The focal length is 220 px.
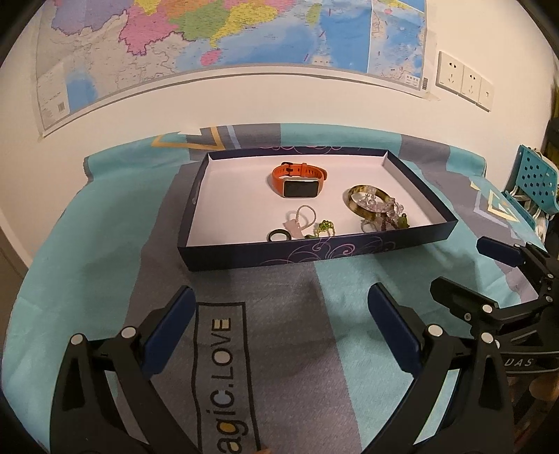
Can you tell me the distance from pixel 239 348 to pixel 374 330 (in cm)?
10.2

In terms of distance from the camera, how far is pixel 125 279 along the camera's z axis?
16.3 centimetres

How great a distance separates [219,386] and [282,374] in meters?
0.04

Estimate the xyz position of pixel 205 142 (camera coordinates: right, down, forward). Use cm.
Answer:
(-13.6, -14.9, 34.8)

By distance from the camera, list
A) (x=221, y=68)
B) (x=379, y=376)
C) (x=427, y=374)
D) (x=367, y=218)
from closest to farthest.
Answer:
(x=427, y=374) → (x=379, y=376) → (x=367, y=218) → (x=221, y=68)

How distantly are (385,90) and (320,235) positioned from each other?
33.8cm

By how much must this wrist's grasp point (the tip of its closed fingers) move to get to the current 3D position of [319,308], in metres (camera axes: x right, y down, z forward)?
(0.031, 0.030, 0.027)

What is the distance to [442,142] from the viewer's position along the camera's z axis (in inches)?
15.46

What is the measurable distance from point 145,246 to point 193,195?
77mm

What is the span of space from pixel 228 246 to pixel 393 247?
160 mm

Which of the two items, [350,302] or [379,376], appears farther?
[350,302]

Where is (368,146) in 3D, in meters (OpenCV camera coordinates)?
(0.172, -0.156, 0.379)

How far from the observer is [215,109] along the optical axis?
0.33m

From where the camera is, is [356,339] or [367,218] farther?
[367,218]

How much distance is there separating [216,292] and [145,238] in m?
0.11

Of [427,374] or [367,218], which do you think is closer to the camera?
[427,374]

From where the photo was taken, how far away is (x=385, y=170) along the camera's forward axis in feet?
1.08

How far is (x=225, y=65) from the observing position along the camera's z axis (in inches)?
10.96

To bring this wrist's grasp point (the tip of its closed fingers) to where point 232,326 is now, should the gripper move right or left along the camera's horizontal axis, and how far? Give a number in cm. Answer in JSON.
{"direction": "left", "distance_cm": 3.6}

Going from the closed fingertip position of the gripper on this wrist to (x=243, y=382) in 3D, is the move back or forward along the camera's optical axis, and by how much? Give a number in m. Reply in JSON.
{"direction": "back", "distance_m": 0.018}

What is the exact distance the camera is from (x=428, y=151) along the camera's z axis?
1.283ft

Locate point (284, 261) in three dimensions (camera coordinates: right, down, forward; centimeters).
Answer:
(0.3, 3.0, 18.3)

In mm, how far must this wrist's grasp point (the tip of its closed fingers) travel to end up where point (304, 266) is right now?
60

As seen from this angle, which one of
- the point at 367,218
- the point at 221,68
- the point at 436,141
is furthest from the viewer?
the point at 436,141

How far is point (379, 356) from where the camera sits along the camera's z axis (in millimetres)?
125

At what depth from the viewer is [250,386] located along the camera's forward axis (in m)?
0.11

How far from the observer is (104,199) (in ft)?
0.85
